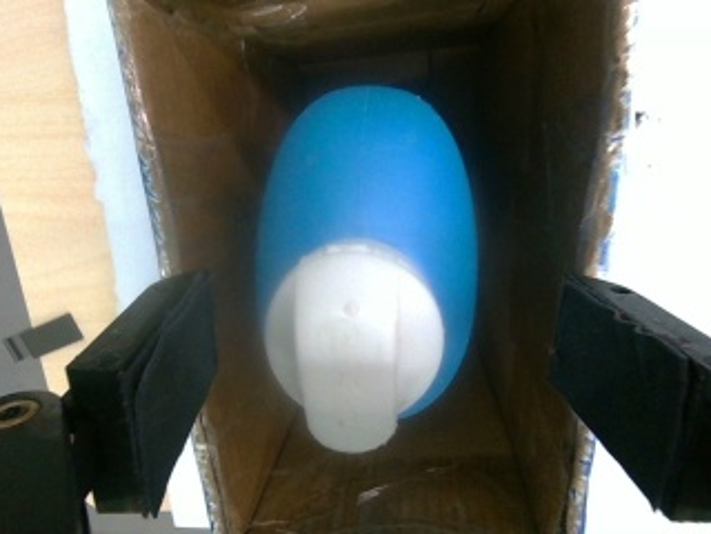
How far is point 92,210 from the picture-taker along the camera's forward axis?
0.980 feet

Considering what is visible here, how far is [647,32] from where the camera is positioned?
0.791 feet

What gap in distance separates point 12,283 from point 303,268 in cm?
118.9

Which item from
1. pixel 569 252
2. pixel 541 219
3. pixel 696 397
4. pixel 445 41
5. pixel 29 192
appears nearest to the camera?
pixel 696 397

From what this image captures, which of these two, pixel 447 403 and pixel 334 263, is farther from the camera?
pixel 447 403

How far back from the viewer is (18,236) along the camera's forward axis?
31.3 centimetres

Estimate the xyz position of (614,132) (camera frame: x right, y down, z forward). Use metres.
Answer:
(0.051, -0.027, 0.097)

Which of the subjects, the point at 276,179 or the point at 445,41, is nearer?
the point at 276,179

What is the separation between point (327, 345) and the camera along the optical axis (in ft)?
0.27

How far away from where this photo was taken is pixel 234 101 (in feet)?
0.51

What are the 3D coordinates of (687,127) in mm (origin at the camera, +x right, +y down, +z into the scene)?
(168, -71, 251)

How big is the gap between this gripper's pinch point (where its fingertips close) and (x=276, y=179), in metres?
0.04

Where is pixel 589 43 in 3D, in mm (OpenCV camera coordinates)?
(49, -47, 102)

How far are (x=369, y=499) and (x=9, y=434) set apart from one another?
0.12 meters

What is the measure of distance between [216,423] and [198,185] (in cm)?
6.5

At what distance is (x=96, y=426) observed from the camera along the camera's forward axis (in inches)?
2.55

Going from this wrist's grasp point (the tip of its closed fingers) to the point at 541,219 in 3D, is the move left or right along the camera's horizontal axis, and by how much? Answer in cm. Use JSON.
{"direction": "right", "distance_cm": 4.7}

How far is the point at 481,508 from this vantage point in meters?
0.15

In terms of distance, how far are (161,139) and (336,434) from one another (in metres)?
0.08

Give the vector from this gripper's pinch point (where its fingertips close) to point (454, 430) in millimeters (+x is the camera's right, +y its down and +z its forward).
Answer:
(33, 55, 72)

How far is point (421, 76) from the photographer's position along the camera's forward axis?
0.817 feet

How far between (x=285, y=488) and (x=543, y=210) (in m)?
0.12

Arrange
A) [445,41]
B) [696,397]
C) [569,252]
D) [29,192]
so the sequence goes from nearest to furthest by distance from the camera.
1. [696,397]
2. [569,252]
3. [445,41]
4. [29,192]

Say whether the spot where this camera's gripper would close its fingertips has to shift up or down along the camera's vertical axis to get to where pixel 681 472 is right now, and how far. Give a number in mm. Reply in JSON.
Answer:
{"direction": "down", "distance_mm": 21}

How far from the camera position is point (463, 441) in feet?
0.59
